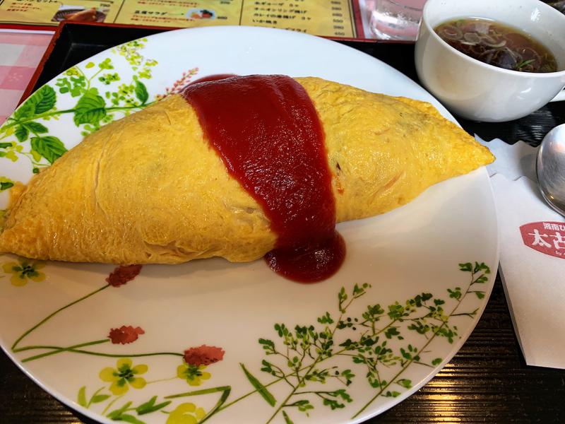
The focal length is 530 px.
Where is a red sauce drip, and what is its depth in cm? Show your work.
Position in the image: (276, 165)
Endpoints: (234, 78), (330, 275)
Size in pixels = √((330 - 234)² + (275 - 78)²) = 219 px
True size ≈ 12.0 cm
Depth = focal length × true size / size in pixels = 530 × 12.0 / 219 = 29.0 cm
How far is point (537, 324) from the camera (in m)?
0.299
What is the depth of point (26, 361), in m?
0.243
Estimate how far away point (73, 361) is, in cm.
25.0
